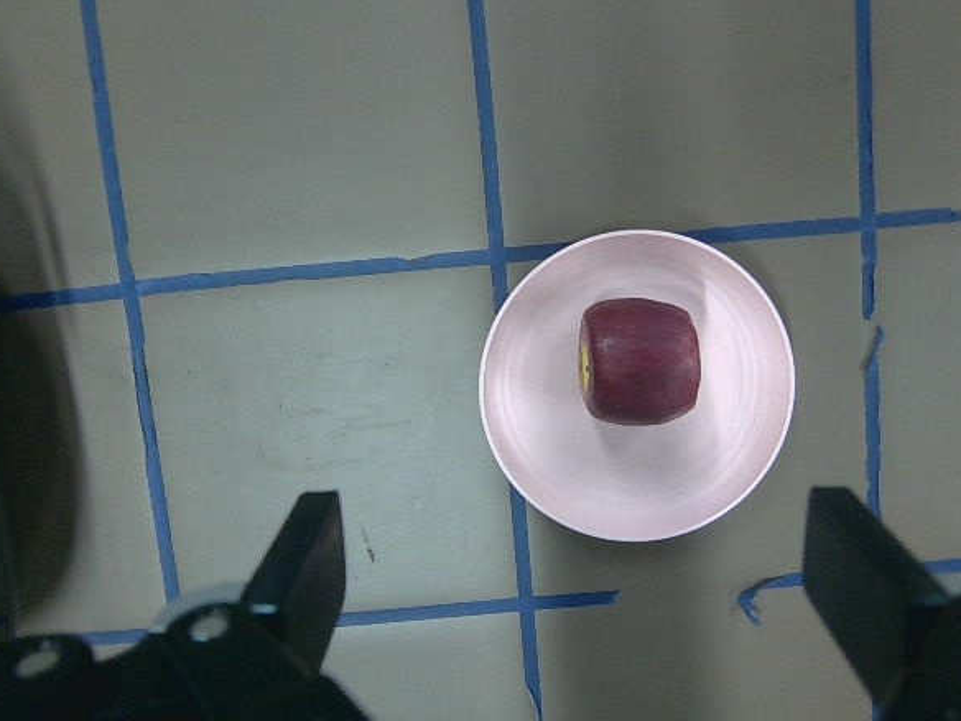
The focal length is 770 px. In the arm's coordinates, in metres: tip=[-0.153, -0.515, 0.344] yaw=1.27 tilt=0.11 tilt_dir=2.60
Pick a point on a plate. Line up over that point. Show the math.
Plate: at (608, 481)
Spot straight below the gripper: (533, 334)
Gap right in the picture: about 0.048 m
Gap up in the picture: about -0.098 m
Picture right, in the arm's axes = (cos(yaw), sin(yaw)) = (cos(1.27), sin(1.27)) = (0.296, 0.955)
Picture up, in the arm's axes = (-sin(yaw), cos(yaw)) = (-0.955, 0.296)
Move = gap right * picture right + gap up * picture up = 0.048 * (0.296, 0.955) + (-0.098) * (-0.955, 0.296) = (0.108, 0.017) m
Goal = tip + move = (-0.153, -0.515) + (0.108, 0.017) = (-0.045, -0.498) m
Length of the move = sqrt(0.108^2 + 0.017^2) = 0.109 m
Lined up before the move (within 0.02 m)? 0.109 >= 0.02, so no
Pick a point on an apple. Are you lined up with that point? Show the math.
Apple: at (640, 351)
Spot straight below the gripper: (533, 334)
Gap right in the picture: about 0.057 m
Gap up in the picture: about -0.002 m
Picture right, in the arm's axes = (cos(yaw), sin(yaw)) = (cos(1.27), sin(1.27)) = (0.296, 0.955)
Picture up, in the arm's axes = (-sin(yaw), cos(yaw)) = (-0.955, 0.296)
Move = gap right * picture right + gap up * picture up = 0.057 * (0.296, 0.955) + (-0.002) * (-0.955, 0.296) = (0.019, 0.054) m
Goal = tip + move = (-0.153, -0.515) + (0.019, 0.054) = (-0.134, -0.461) m
Length of the move = sqrt(0.019^2 + 0.054^2) = 0.057 m
Lined up (within 0.02 m)? 0.057 >= 0.02, so no
